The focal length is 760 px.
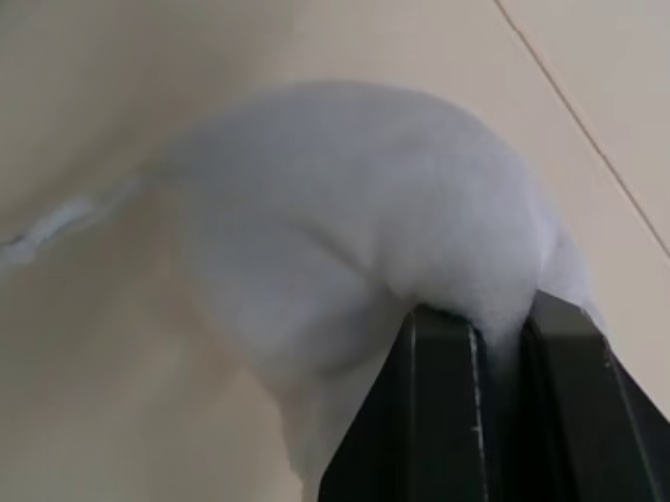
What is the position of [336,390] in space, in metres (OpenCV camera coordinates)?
(0.000, 0.017, 0.095)

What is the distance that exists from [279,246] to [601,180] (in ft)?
0.523

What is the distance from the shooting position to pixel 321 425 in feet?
0.322

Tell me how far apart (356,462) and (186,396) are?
0.181ft

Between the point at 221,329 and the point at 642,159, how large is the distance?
182 mm

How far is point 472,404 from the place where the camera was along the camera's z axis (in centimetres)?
6.8

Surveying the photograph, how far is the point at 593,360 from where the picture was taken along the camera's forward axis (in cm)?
7.1

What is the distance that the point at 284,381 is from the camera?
0.102m

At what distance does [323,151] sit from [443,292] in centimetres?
3.0

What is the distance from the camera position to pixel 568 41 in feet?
0.736

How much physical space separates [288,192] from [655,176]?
18.8 cm

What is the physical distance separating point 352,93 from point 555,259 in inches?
1.75

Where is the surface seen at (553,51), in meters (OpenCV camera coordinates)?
(0.065, -0.059, 0.219)

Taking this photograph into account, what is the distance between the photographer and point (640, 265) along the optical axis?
23.8cm

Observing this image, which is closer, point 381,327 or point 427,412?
point 427,412

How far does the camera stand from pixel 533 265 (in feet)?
0.277

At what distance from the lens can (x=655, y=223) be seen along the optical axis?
246 millimetres

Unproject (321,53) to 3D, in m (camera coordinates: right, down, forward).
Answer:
(-0.003, -0.040, 0.155)

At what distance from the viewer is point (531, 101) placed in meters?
0.211
